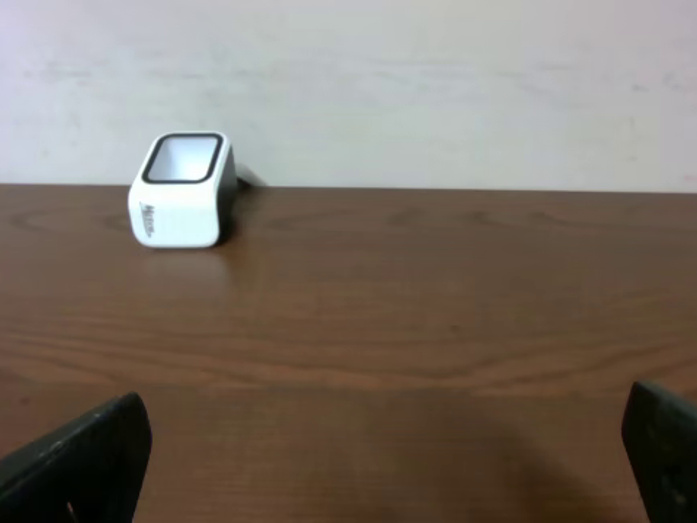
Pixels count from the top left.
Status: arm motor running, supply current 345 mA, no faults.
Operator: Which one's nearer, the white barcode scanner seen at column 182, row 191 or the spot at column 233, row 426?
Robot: It's the spot at column 233, row 426.
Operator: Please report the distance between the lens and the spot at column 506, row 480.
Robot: 10.1 in from the camera.
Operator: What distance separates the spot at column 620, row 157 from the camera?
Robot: Estimated at 21.8 in.
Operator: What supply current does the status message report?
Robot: 345 mA
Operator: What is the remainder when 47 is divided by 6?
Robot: 5
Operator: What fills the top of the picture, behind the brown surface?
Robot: A pale wall
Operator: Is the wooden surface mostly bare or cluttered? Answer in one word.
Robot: Bare
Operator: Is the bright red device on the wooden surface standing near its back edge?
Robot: Yes, but it's white, not red.
